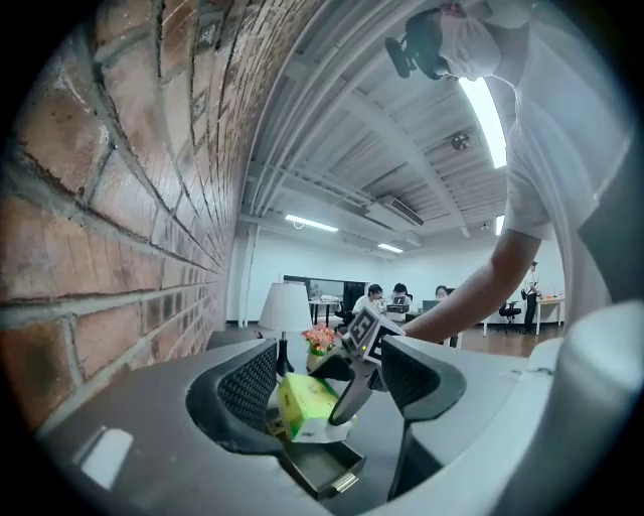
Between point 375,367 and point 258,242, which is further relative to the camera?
point 258,242

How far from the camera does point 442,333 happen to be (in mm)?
222

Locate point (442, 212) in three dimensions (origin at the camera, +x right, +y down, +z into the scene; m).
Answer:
(2.848, -1.148, 3.044)

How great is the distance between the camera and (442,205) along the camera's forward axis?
2778mm

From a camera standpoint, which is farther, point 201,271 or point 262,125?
point 262,125

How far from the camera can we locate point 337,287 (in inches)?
189.41

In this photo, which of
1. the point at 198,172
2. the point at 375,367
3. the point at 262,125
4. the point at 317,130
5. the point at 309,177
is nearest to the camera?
the point at 375,367

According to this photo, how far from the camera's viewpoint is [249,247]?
3649 mm

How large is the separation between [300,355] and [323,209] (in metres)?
3.262

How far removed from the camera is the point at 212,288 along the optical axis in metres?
0.827

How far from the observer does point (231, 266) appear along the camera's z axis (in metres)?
3.510

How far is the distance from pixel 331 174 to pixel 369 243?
312.3cm

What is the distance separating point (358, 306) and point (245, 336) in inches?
73.41

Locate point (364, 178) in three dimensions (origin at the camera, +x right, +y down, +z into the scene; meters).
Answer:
(0.710, -1.413, 2.430)

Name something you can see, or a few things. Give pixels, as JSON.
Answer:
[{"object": "pack", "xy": [305, 403]}, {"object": "box", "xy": [317, 466]}]

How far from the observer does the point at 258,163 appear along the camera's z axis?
7.193ft

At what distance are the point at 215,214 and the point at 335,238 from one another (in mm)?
3995

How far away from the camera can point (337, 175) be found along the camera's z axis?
243.7cm
